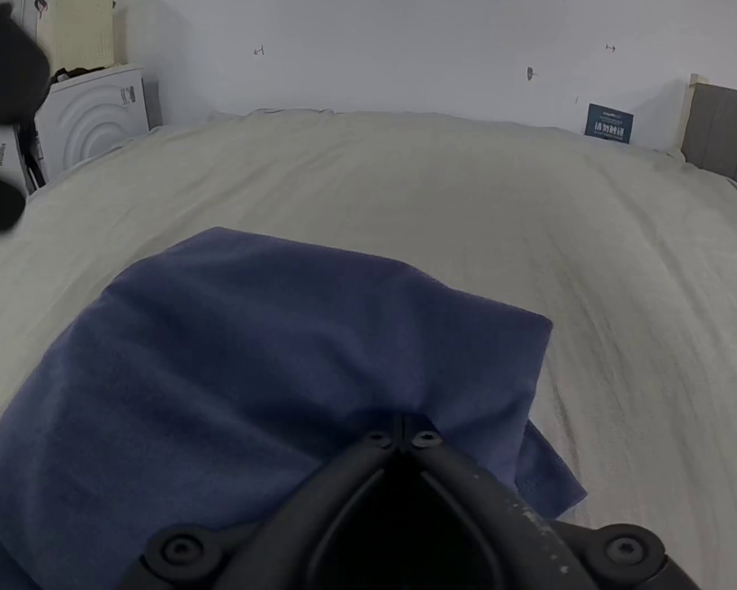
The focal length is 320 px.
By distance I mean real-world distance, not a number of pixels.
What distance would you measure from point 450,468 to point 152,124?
5.983 ft

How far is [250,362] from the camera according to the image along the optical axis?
0.347ft

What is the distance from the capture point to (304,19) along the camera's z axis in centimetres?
84.4

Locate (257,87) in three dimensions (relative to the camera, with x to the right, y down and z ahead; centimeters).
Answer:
(-46.3, -79.7, 104.4)

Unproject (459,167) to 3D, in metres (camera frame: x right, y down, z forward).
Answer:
(0.112, -0.160, 0.369)

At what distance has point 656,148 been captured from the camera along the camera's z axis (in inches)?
28.91

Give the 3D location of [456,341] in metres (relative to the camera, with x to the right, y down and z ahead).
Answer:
(0.030, 0.016, 0.107)

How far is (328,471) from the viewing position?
75 mm

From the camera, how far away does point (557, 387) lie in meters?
0.13

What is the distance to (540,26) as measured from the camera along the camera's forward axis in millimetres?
659

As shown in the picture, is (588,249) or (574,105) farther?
(574,105)

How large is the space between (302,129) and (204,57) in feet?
3.05

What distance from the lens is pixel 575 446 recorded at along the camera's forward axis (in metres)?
0.11

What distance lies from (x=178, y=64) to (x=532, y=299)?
65.65 inches

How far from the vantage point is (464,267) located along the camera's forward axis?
0.674ft

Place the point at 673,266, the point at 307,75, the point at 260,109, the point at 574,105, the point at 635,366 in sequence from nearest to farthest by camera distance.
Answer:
the point at 635,366
the point at 673,266
the point at 574,105
the point at 307,75
the point at 260,109

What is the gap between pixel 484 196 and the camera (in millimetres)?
298

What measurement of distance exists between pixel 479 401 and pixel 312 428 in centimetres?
5.8

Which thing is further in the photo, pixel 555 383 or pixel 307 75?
pixel 307 75

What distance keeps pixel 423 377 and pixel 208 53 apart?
5.030 ft

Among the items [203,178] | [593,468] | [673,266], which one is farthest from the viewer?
[203,178]

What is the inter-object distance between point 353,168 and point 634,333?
1.100ft

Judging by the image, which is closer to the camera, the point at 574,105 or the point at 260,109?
the point at 574,105
